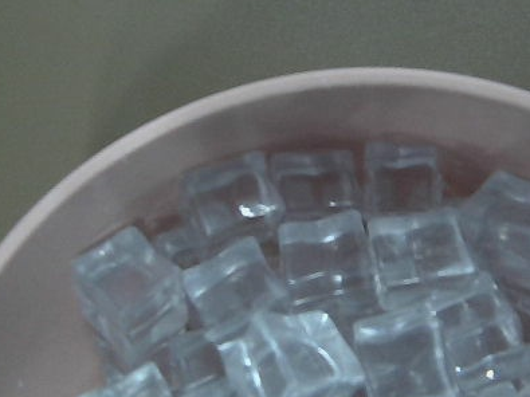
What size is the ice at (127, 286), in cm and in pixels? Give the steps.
True size ~ 3.0 cm
Endpoints: (99, 244), (162, 339)
Size in pixels = sqrt((162 - 99)**2 + (339 - 244)**2) = 114 px
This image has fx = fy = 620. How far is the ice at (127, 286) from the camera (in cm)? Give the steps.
Distance = focal length * true size / size in pixels = 620 * 3.0 / 114 = 16.3 cm
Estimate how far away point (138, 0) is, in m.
0.23
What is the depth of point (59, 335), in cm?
16.7
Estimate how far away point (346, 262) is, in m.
0.16
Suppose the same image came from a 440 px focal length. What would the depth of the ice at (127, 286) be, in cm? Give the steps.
Distance = focal length * true size / size in pixels = 440 * 3.0 / 114 = 11.6 cm
